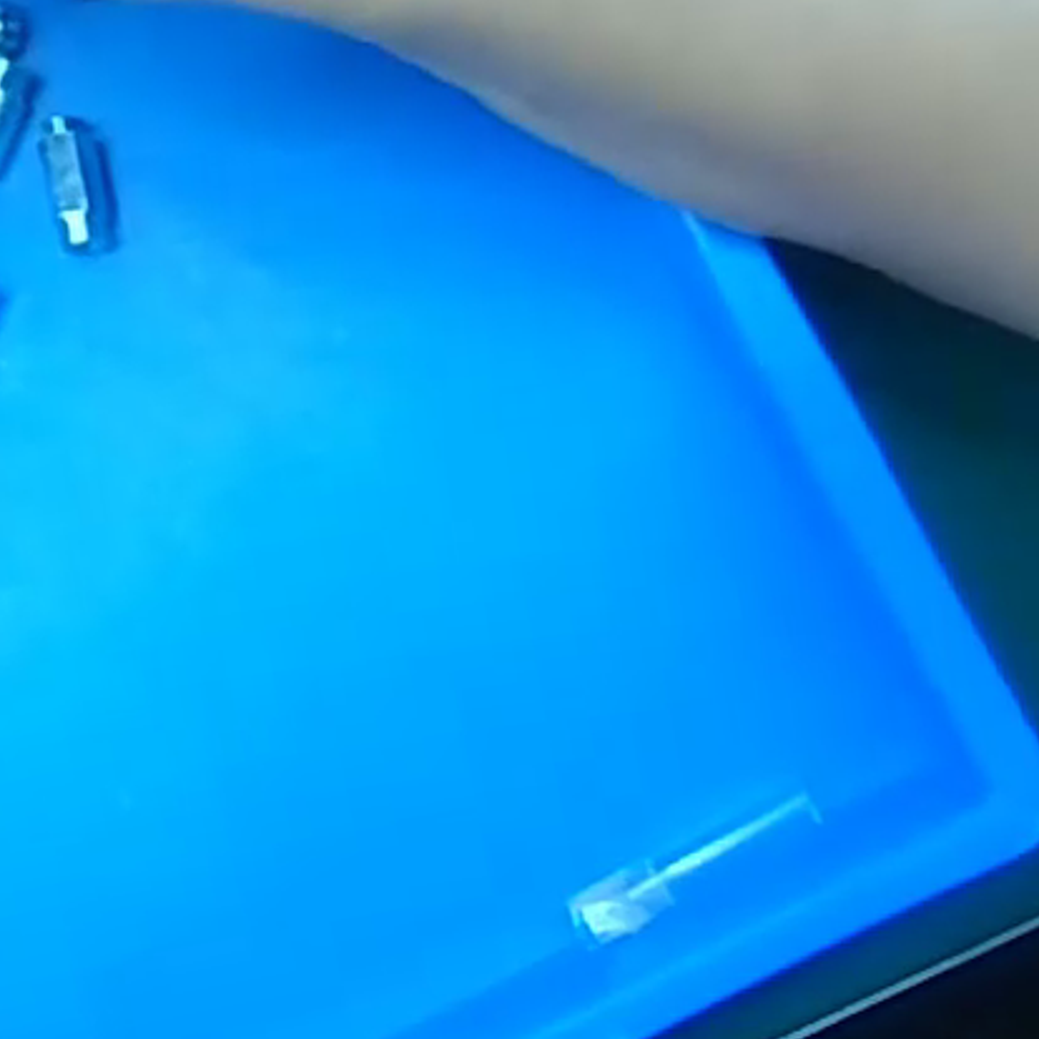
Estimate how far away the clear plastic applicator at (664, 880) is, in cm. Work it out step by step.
Edges: (573, 926), (820, 818)
Real span ≈ 5.8 cm
Span in the image = sqrt((820 - 573)^2 + (926 - 818)^2) = 270 px
Focal length ≈ 1630 px
Depth = focal length * real span / span in the image = 1630 * 5.8 / 270 = 35.0 cm
